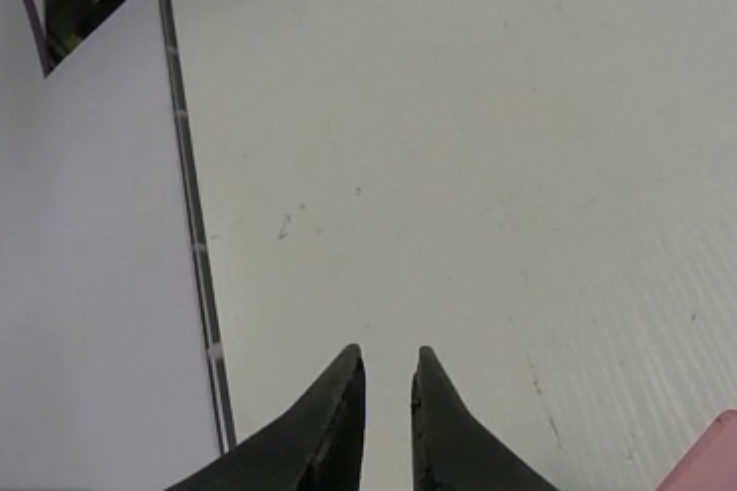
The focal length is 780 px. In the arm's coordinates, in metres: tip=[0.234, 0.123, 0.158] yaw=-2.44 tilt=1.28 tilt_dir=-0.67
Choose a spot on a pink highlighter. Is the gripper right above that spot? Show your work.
Pink highlighter: at (734, 458)
Where the gripper would land: (634, 448)
Error right in the image ≈ 0.035 m
Error up in the image ≈ -0.006 m
Image right, in the arm's axes = (cos(yaw), sin(yaw)) = (cos(-2.44), sin(-2.44)) = (-0.764, -0.645)
Image up, in the arm's axes = (-sin(yaw), cos(yaw)) = (0.645, -0.764)
Move = error right × image right + error up × image up = 0.035 × (-0.764, -0.645) + (-0.006) × (0.645, -0.764) = (-0.031, -0.018) m
Goal = tip + move = (0.234, 0.123) + (-0.031, -0.018) = (0.203, 0.105) m
Length of the move = √((-0.031)² + (-0.018)²) = 0.036 m
Lined up (within 0.02 m)? 0.036 ≥ 0.02, so no
